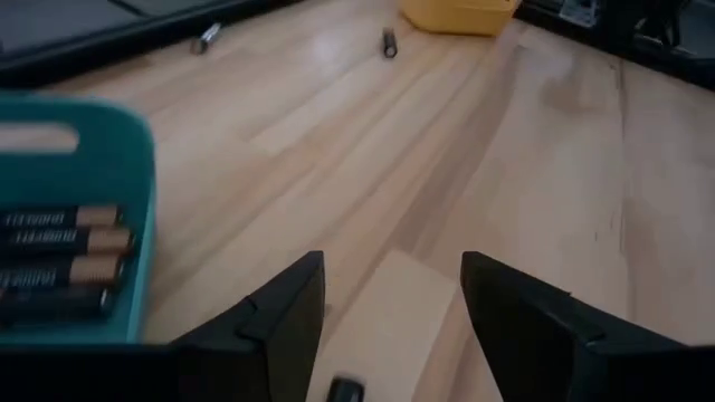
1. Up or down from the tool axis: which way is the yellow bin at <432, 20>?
up
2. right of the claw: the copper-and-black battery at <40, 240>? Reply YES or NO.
NO
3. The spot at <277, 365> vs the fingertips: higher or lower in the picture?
lower
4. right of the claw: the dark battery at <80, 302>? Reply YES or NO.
NO
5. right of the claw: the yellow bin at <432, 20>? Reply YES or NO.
YES
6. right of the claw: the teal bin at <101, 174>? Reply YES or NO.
NO
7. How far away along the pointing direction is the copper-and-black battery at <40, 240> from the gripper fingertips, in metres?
0.039 metres
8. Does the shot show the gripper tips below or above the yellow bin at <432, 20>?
below
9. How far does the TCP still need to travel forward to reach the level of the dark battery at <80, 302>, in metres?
0.025 metres
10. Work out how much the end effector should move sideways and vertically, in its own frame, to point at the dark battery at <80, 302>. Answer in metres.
left 0.122 metres; down 0.031 metres
